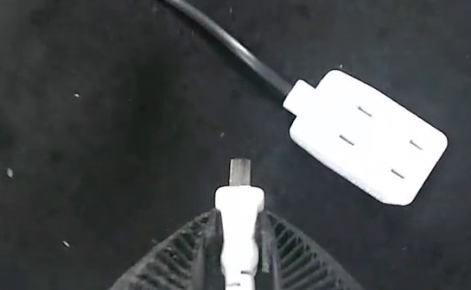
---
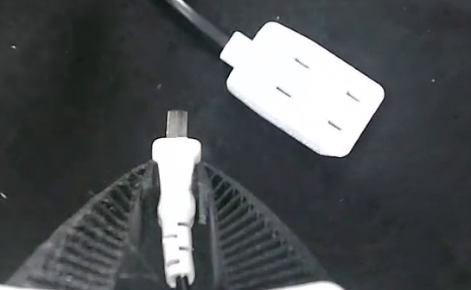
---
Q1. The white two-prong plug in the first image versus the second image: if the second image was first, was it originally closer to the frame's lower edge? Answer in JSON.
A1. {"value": "no"}

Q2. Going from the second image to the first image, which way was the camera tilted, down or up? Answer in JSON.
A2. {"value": "up"}

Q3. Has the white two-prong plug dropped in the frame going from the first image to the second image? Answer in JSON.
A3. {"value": "no"}

